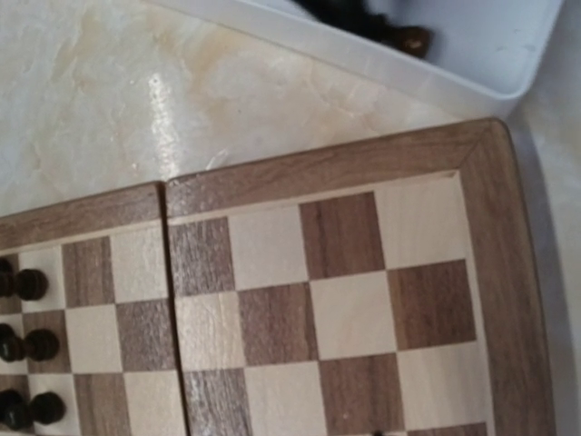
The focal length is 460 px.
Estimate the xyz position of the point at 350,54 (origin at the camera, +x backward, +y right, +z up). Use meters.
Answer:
(-0.197, 0.029, 0.072)

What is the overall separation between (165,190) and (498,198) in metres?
0.14

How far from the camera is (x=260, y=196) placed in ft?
0.61

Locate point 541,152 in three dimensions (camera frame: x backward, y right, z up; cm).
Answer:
(-18.4, 11.0, 2.9)

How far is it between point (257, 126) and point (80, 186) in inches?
4.14

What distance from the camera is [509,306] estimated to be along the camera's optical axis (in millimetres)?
158

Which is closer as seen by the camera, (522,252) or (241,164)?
(522,252)

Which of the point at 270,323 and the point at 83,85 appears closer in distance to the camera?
the point at 270,323

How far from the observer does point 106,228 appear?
0.20 meters

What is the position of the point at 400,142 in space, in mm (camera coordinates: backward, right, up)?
(-176, 44, 30)

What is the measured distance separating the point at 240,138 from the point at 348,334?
0.11 metres

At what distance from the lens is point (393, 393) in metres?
0.16

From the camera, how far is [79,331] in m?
0.20

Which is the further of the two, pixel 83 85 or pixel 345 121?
pixel 83 85

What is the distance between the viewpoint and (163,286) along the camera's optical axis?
0.631 ft

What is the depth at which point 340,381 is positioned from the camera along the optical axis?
0.17 metres

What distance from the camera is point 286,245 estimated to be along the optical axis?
181 millimetres

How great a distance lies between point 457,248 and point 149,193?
130mm

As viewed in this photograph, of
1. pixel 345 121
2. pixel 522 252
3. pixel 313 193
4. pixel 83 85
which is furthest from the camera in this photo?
pixel 83 85

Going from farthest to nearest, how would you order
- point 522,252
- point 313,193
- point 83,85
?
point 83,85 → point 313,193 → point 522,252

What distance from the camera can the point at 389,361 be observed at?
0.17m

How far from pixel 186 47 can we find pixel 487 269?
0.601ft

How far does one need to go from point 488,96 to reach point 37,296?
0.725 ft
